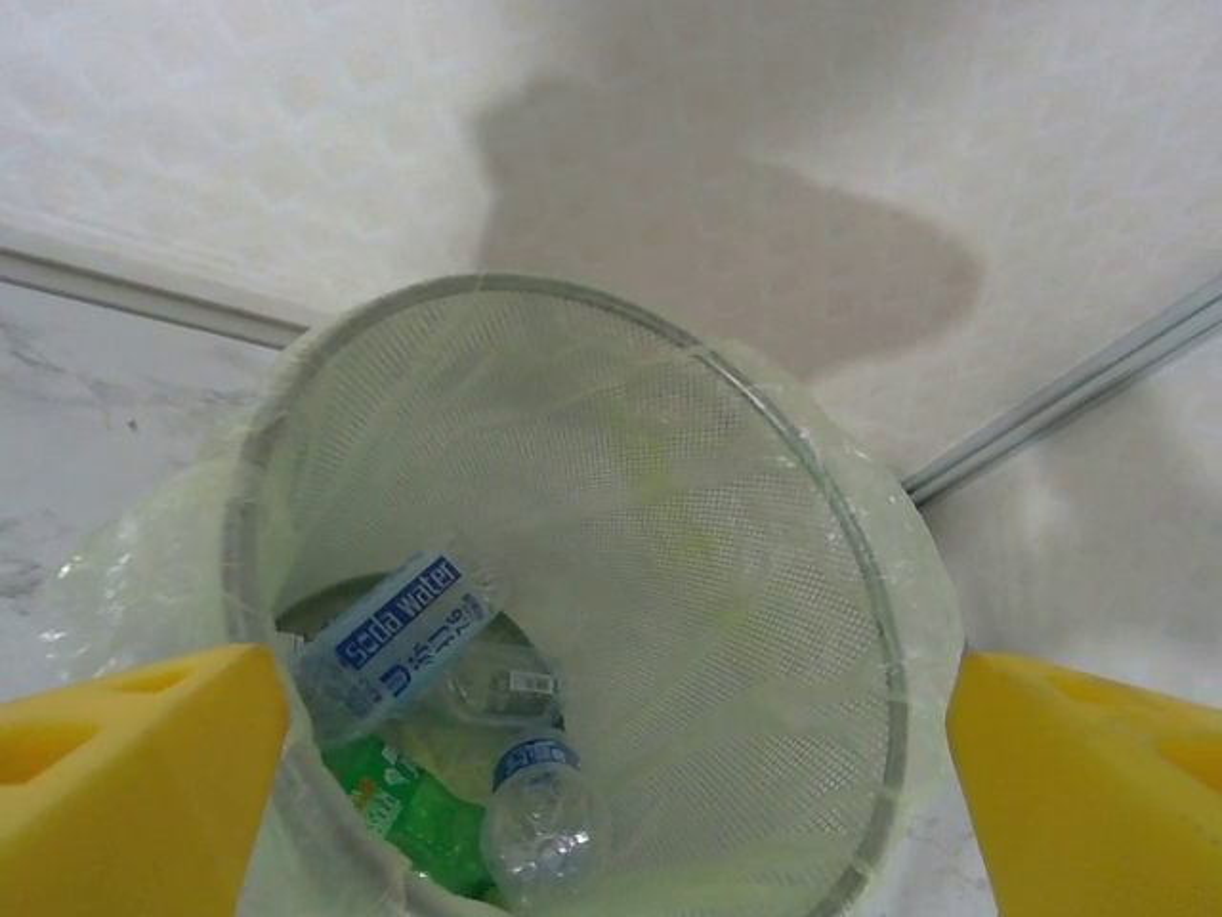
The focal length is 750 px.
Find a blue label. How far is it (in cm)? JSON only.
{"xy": [531, 753], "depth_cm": 41.2}
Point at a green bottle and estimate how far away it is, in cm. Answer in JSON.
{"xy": [405, 803], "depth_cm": 39.5}
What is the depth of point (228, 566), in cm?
19.3
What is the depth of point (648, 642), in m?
0.440
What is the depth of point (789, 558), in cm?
35.7
